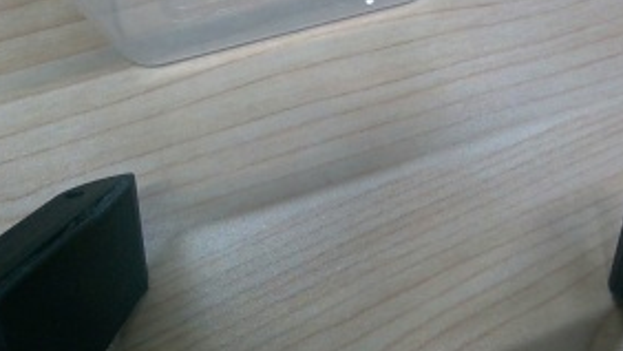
- the point at (x=215, y=250) z distance from camera (cm): 10.3
- the point at (x=376, y=190) distance from lens (cm): 10.8
- the point at (x=146, y=51) distance to camera (cm): 11.9
- camera range to the point at (x=608, y=177) (cm): 10.7
- viewer distance to the point at (x=599, y=87) (cm): 11.7
